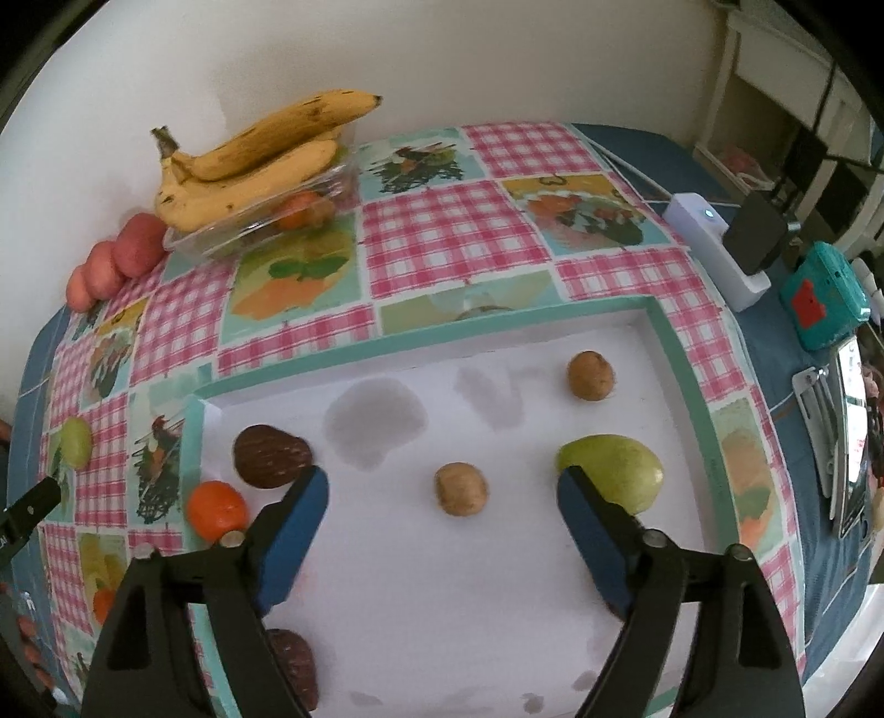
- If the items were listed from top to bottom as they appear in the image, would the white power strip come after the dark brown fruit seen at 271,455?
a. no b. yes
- a
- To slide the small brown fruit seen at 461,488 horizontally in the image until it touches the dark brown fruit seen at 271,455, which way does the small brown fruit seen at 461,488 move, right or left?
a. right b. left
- b
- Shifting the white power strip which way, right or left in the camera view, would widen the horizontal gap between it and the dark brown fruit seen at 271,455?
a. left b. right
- b
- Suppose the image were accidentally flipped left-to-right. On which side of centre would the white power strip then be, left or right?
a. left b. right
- a
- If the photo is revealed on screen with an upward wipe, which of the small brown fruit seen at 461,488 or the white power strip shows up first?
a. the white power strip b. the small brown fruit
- b
